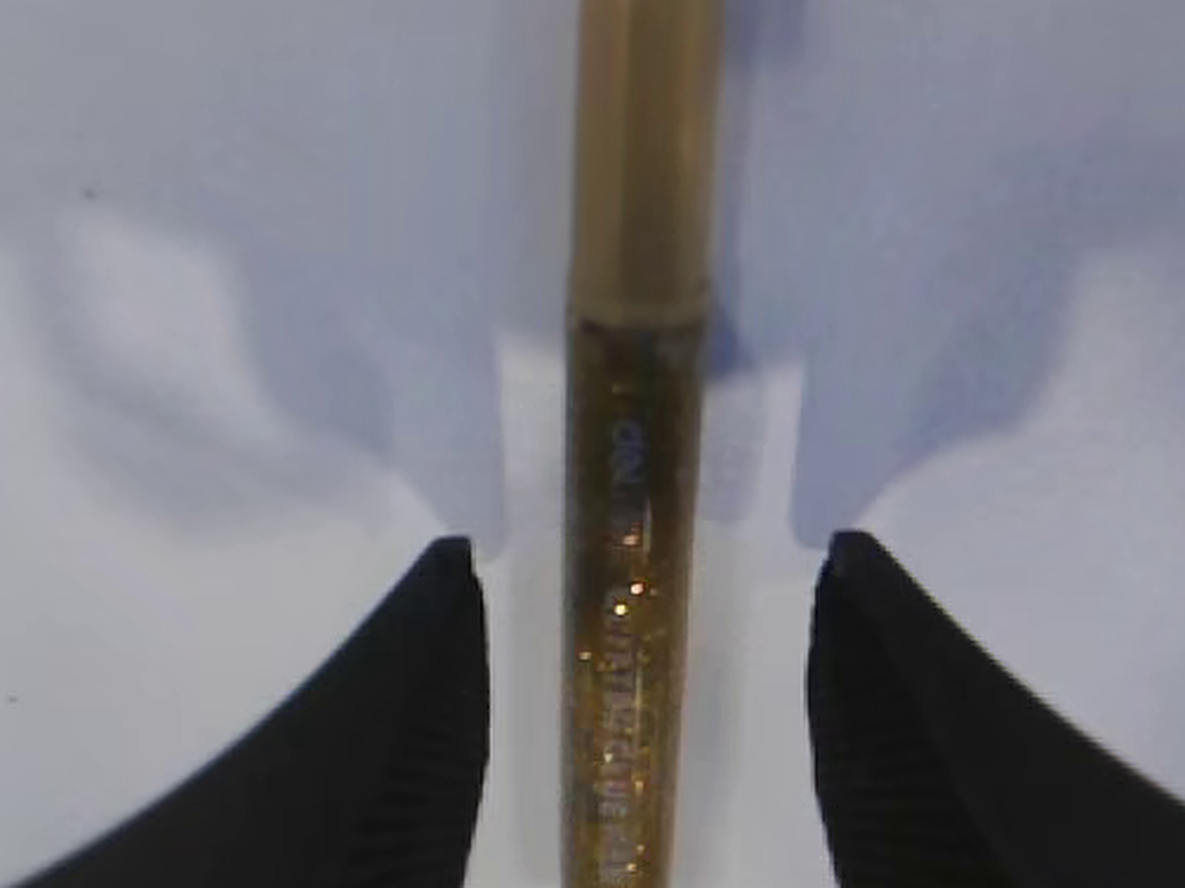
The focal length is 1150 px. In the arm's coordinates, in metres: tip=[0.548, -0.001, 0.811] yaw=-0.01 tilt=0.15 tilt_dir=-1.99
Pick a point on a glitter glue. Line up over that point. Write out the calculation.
Glitter glue: pixel (632, 514)
Spot straight below the gripper: (645, 551)
Offset right in the image ~ -0.002 m
Offset up in the image ~ 0.005 m
Image right, in the arm's axes = (cos(yaw), sin(yaw)) = (cos(-0.01), sin(-0.01)) = (1.000, -0.010)
Image up, in the arm's axes = (-sin(yaw), cos(yaw)) = (0.010, 1.000)
Move = offset right * image right + offset up * image up = -0.002 * (1.000, -0.010) + 0.005 * (0.010, 1.000) = (-0.002, 0.005) m
New position = tip + move = (0.548, -0.001) + (-0.002, 0.005) = (0.546, 0.004) m
Distance to move = sqrt((-0.002)**2 + 0.005**2) = 0.005 m
Already lined up (within 0.02 m)? 0.005 < 0.02, so yes
